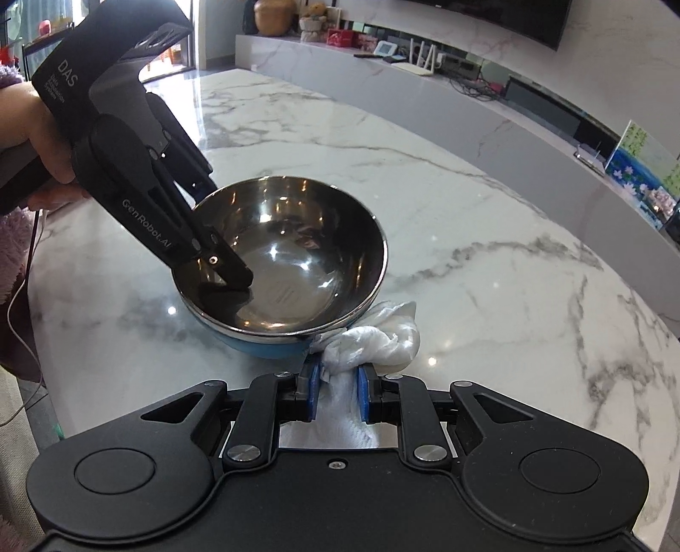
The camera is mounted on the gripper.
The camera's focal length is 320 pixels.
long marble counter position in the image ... column 488, row 107
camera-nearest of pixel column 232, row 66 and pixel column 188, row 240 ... pixel column 188, row 240
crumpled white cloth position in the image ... column 373, row 339
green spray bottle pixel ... no green spray bottle in this image
